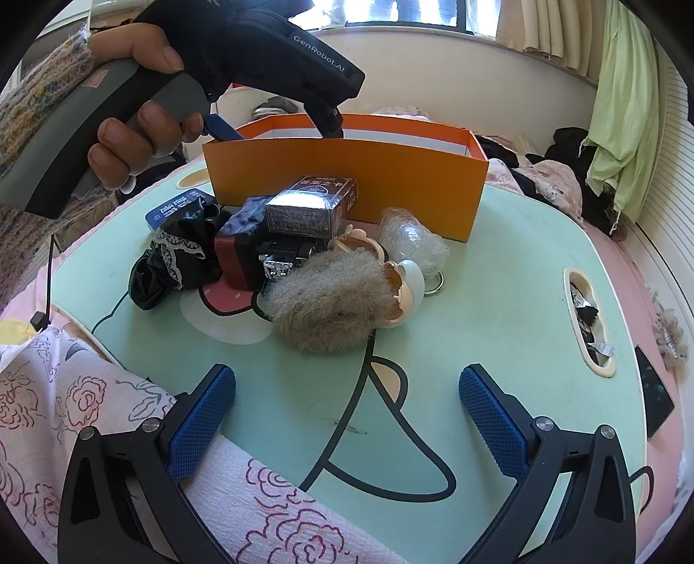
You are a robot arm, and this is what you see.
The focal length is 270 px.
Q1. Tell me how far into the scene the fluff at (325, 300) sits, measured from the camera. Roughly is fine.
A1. Roughly 12 cm

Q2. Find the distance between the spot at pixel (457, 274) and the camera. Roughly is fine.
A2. Roughly 18 cm

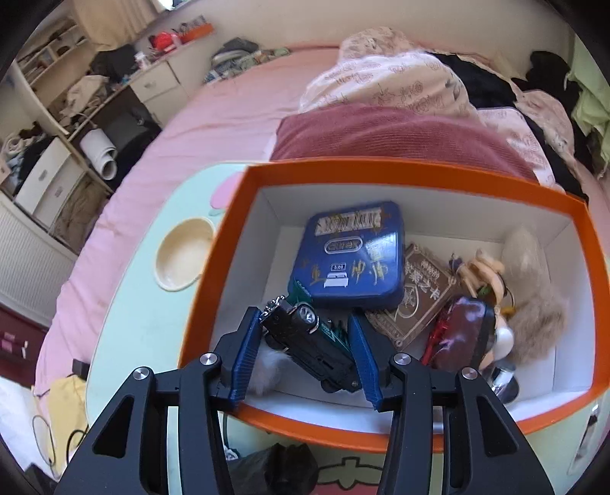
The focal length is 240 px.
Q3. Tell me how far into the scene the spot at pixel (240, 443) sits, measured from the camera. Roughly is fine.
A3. Roughly 14 cm

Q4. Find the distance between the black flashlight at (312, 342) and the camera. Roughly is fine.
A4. Roughly 10 cm

